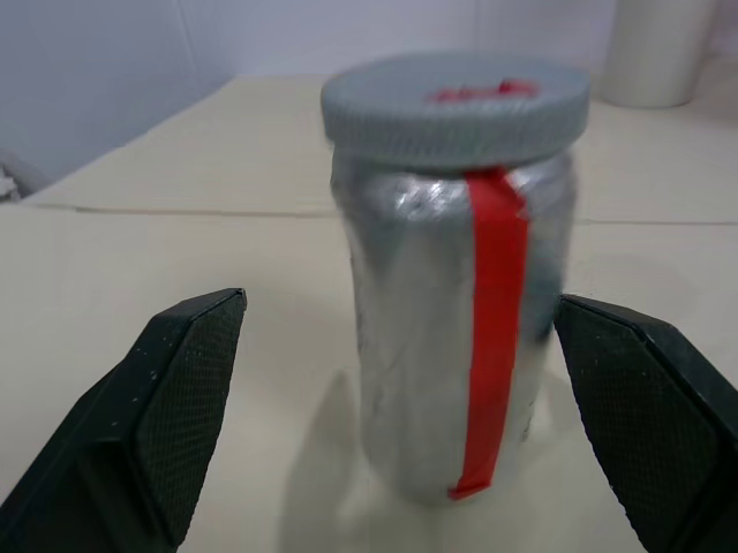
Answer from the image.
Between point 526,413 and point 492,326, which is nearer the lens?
Point 492,326, I think.
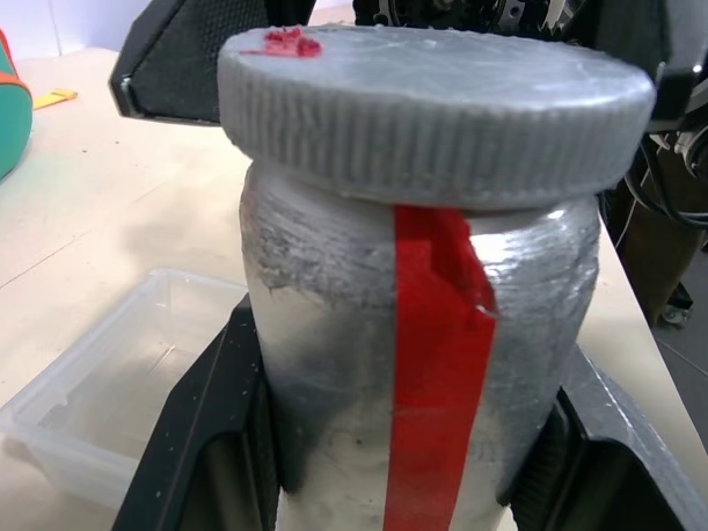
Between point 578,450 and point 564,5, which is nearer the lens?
Point 578,450, I think.
